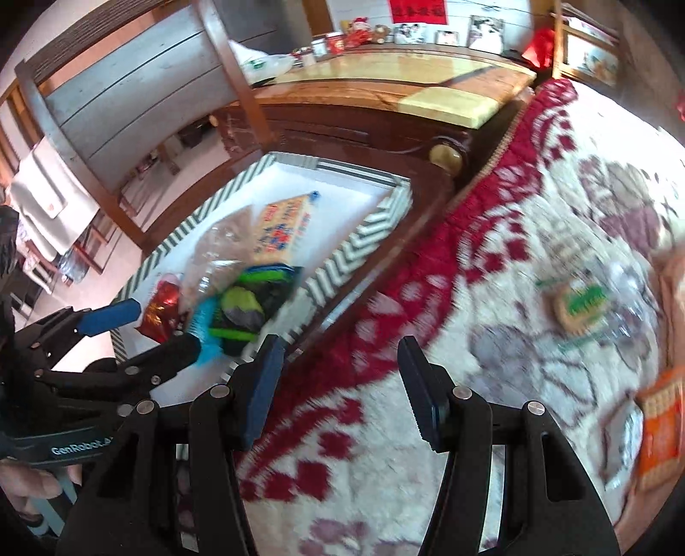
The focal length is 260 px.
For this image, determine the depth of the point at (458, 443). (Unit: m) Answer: 0.055
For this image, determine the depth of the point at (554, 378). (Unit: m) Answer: 0.142
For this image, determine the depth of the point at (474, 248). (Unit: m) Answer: 0.231
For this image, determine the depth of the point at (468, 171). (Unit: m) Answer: 0.469
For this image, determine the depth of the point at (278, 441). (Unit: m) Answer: 0.177
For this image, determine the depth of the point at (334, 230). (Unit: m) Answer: 0.264
